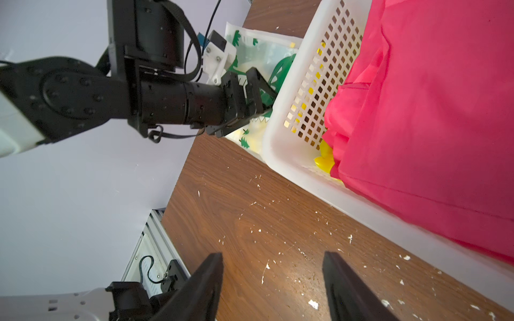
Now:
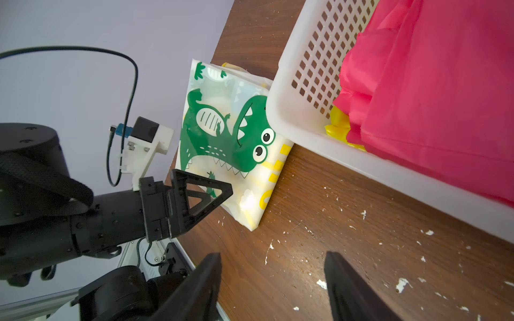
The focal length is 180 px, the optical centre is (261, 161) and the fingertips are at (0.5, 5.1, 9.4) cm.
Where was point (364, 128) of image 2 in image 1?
[340, 169]
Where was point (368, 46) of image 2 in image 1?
[346, 98]
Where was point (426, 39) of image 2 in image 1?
[390, 97]
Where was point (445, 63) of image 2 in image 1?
[404, 119]
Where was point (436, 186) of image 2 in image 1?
[393, 224]
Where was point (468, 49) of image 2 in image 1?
[421, 109]
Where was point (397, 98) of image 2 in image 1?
[366, 145]
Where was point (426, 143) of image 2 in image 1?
[389, 185]
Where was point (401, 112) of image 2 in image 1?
[370, 157]
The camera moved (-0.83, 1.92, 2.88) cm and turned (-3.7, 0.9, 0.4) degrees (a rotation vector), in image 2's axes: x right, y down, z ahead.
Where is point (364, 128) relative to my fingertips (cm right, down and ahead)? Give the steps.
In image 1: (340, 169)
Lens distortion: small, but non-square pixels can throw off triangulation
Depth by eye ≈ 14.2 cm
Right of the camera ≈ 8.1 cm
Down from the camera ≈ -2.4 cm
Offset = (right, down, depth) - fingertips = (8.1, -2.4, 14.2) - (0.5, 5.1, 9.4) = (7.6, -7.5, 4.8) cm
Would closing now pinch that exact spot? no
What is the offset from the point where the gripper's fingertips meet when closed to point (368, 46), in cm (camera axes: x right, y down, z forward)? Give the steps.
In image 1: (346, 98)
Lens distortion: small, but non-square pixels can throw off triangulation
Depth by eye ≈ 16.3 cm
Right of the camera ≈ 9.6 cm
Down from the camera ≈ -9.7 cm
Offset = (right, down, depth) - fingertips = (9.6, -9.7, 16.3) - (0.5, 5.1, 9.4) = (9.1, -14.8, 6.9) cm
Would closing now pinch that exact spot? no
